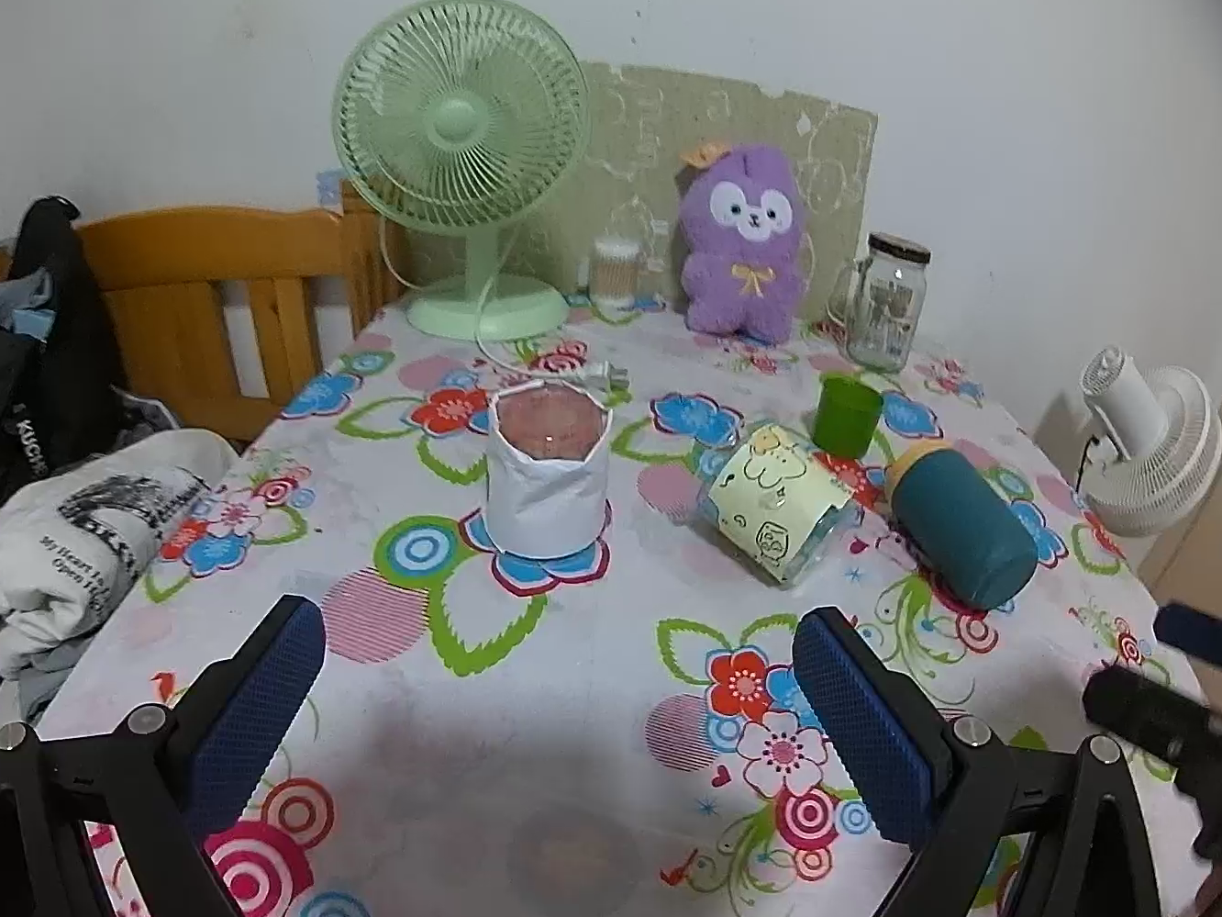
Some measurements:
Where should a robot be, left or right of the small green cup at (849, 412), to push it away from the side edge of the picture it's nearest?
right
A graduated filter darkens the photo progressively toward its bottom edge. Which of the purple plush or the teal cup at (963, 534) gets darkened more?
the teal cup
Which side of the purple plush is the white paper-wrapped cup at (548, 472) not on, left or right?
right
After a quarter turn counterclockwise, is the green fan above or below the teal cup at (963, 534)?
below
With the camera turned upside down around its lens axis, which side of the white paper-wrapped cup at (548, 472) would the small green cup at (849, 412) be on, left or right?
left
